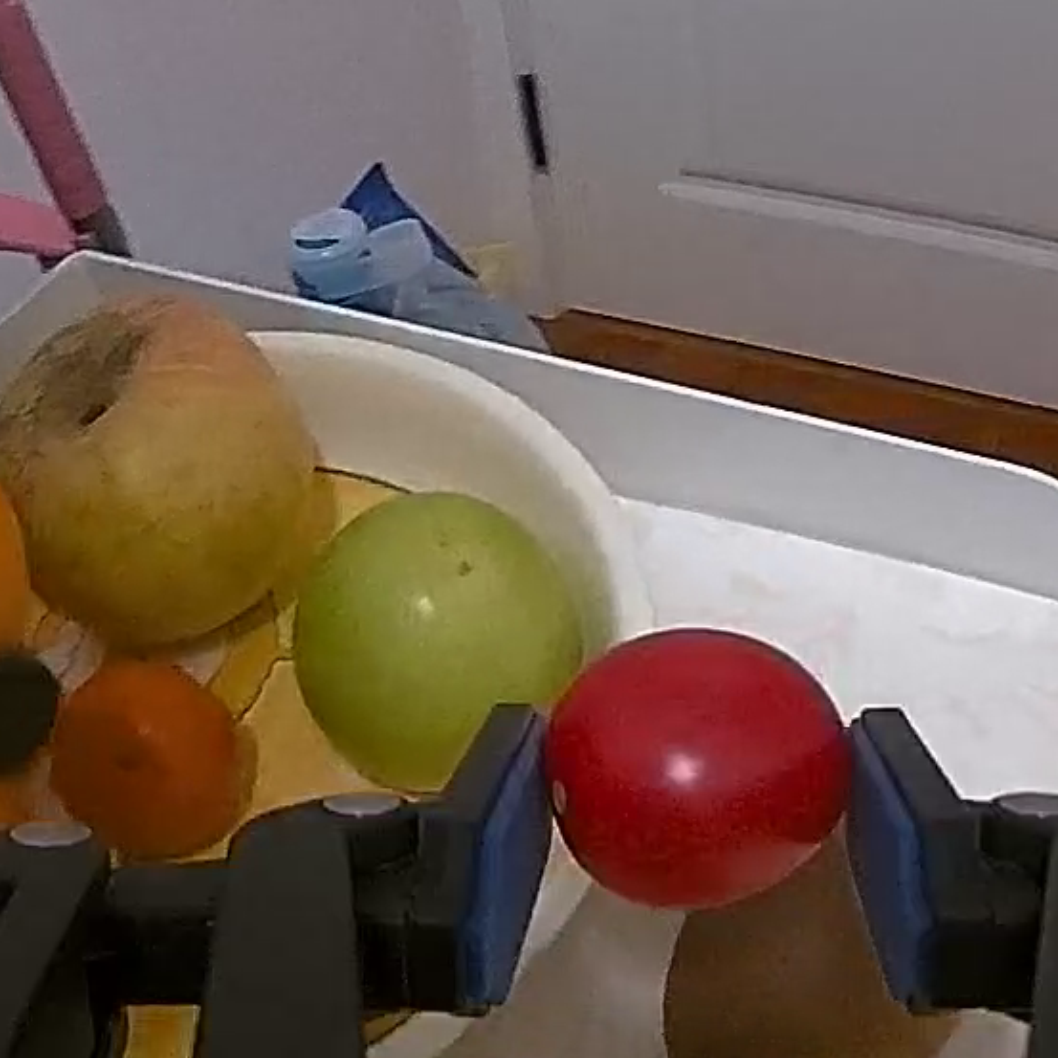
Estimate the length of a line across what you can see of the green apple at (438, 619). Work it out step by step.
Physical size ≈ 5.4 cm
Edges: (311, 714), (542, 544)
Apparent size = √((542 - 311)² + (714 - 544)²) = 287 px
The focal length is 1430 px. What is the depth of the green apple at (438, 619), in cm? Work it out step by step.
Depth = focal length × physical size / apparent size = 1430 × 5.4 / 287 = 26.9 cm
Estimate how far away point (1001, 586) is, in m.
0.299
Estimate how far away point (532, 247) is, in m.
1.555
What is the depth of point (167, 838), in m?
0.247
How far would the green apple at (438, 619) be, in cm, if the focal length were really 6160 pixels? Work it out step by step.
Depth = focal length × physical size / apparent size = 6160 × 5.4 / 287 = 115.9 cm
